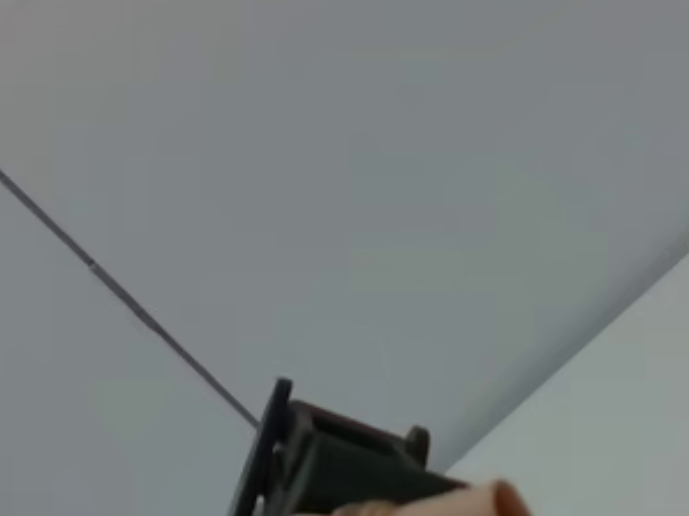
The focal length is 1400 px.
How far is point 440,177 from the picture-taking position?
0.713 meters

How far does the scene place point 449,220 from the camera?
721mm

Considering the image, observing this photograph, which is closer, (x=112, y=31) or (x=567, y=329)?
(x=112, y=31)

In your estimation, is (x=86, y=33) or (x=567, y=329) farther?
(x=567, y=329)

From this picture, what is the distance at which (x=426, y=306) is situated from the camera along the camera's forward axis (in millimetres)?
731

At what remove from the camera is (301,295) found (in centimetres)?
71.3

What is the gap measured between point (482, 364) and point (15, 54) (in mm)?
287

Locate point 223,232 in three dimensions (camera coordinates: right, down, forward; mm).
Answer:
(-60, -12, 693)

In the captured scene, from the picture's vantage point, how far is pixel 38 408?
694mm

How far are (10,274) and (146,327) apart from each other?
2.80 inches

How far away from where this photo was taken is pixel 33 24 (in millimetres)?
646

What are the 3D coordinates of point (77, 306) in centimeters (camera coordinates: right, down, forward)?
(-13.0, 2.4, 68.5)

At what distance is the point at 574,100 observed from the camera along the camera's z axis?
71.9 cm

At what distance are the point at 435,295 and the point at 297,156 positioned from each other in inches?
4.19

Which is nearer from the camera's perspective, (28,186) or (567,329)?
(28,186)

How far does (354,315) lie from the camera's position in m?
0.723

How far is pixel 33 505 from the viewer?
70.6 centimetres

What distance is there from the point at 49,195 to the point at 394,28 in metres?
0.184

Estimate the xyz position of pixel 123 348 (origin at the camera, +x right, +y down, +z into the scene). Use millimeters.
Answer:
(-110, 45, 697)

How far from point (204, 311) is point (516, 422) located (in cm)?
17.2

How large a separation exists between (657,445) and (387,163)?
193 millimetres
